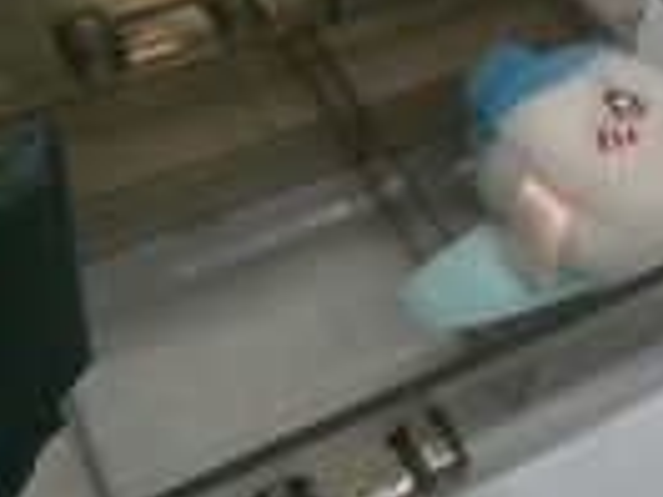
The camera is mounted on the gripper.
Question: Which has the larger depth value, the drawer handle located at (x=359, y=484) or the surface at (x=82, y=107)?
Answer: the surface at (x=82, y=107)

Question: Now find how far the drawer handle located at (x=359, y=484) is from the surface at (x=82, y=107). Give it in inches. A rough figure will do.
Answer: 3 inches

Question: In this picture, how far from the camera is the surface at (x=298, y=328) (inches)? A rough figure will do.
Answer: 8 inches

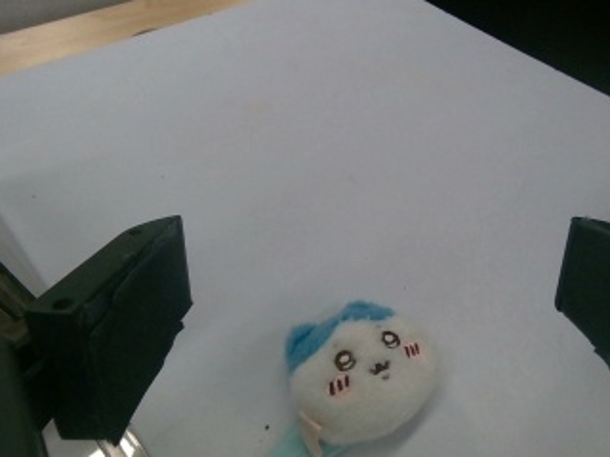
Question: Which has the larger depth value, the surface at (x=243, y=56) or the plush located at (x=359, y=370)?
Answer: the surface at (x=243, y=56)

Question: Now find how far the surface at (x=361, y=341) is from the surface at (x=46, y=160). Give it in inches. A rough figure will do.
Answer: 9 inches

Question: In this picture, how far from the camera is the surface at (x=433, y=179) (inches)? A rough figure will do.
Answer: 10 inches

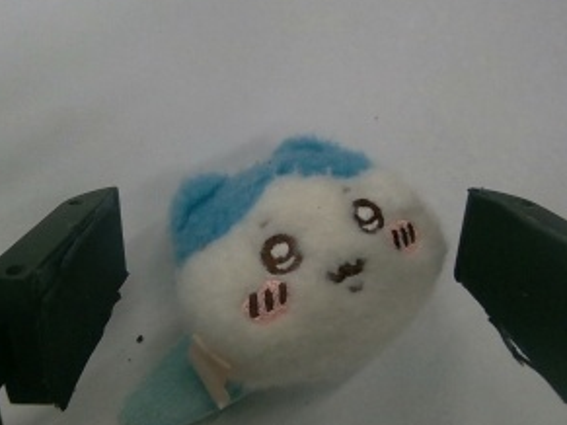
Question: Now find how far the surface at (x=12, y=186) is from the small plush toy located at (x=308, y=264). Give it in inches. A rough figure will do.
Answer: 3 inches

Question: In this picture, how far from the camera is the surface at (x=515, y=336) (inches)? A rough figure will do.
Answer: 3 inches

